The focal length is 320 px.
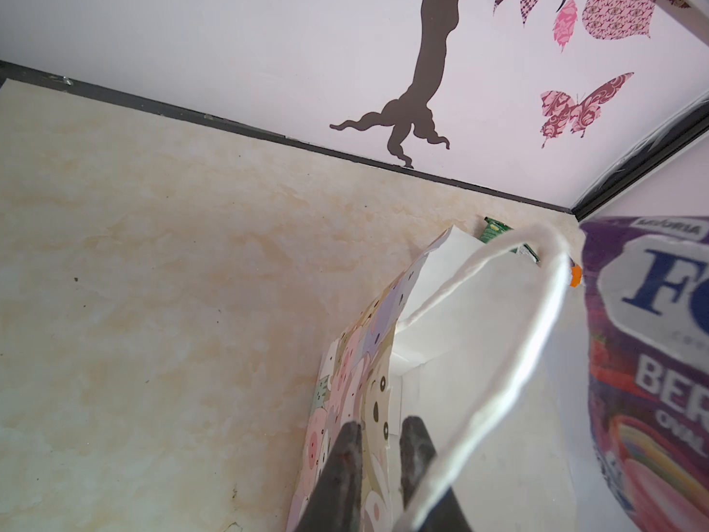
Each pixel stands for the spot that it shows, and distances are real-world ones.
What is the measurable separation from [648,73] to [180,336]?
2.936 feet

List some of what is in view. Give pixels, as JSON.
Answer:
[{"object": "printed side wall", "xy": [362, 381]}]

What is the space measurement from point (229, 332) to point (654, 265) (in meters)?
0.38

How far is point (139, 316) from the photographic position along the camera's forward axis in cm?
35.7

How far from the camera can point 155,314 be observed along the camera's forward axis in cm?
36.4

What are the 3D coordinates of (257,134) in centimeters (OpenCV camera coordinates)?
(-16.3, -21.2, 56.4)

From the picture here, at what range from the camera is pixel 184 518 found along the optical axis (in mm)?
294

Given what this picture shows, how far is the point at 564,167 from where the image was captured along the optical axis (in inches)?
30.22

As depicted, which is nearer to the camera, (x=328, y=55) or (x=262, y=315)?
(x=262, y=315)

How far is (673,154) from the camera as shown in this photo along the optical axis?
2.294 feet

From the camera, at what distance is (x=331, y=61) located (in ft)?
1.65

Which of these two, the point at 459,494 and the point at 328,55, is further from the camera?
the point at 328,55

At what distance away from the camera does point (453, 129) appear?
0.63 meters

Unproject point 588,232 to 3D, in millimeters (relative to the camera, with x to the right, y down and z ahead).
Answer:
(93, -13, 121)

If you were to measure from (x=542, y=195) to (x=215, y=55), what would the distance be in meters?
0.81

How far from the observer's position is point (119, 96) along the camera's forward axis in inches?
19.40

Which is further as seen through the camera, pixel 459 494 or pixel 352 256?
pixel 352 256

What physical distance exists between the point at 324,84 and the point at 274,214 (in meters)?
0.22
